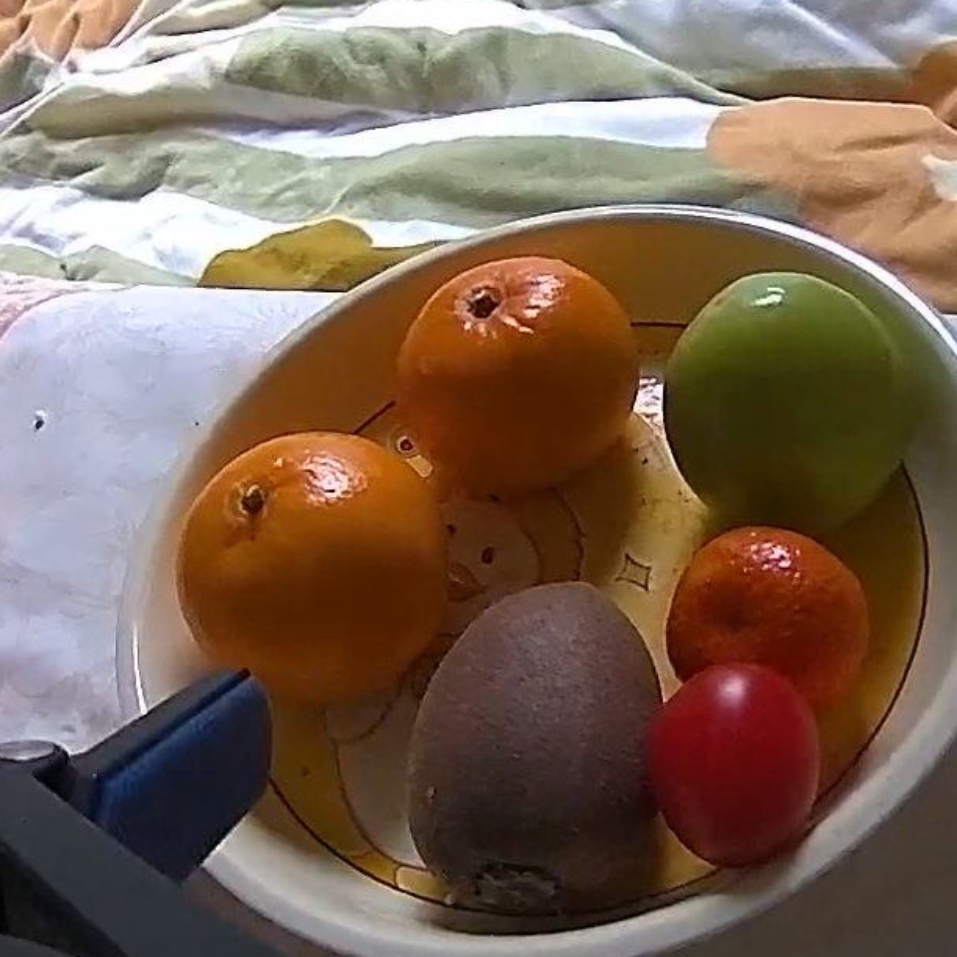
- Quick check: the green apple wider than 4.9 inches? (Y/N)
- N
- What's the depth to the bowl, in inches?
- roughly 8.8 inches
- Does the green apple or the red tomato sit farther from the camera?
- the green apple
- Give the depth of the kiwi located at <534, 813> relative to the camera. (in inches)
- roughly 7.6 inches
